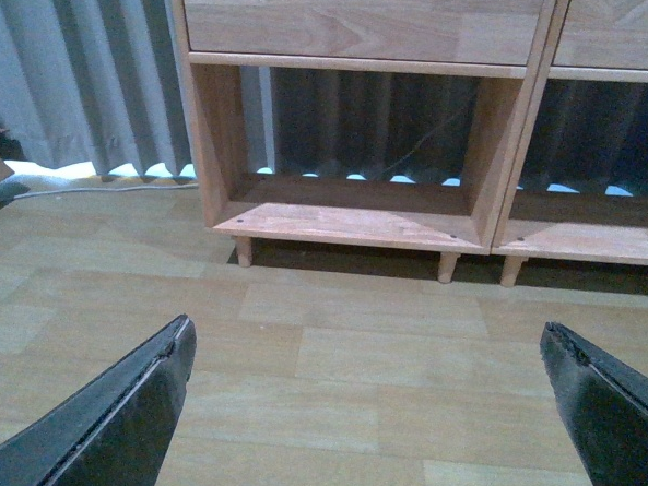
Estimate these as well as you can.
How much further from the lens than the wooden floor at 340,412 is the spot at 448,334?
approximately 14.5cm
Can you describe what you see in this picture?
Low wooden cabinets with open shelves and short legs stand on a wood-look floor in front of a grey curtain, with your two dark gripper fingers at the lower edges.
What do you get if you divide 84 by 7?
Twelve
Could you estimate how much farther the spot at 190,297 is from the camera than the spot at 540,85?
approximately 20.3cm
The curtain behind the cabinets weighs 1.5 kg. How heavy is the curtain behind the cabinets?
The curtain weighs 1.5 kg.
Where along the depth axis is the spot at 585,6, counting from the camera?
approximately 63.2cm
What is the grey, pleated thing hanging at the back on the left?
It looks like a curtain.
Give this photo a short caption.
Empty wooden cabinets by a curtain
